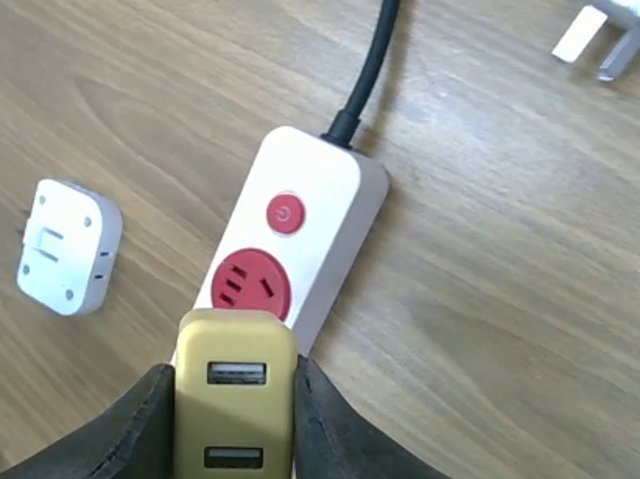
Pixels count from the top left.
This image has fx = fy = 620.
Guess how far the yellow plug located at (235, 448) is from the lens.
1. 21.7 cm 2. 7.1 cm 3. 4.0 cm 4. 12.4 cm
4
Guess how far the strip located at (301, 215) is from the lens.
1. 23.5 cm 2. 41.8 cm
1
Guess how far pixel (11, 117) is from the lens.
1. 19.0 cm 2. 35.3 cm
2
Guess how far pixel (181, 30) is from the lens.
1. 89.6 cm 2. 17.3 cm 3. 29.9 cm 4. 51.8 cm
3
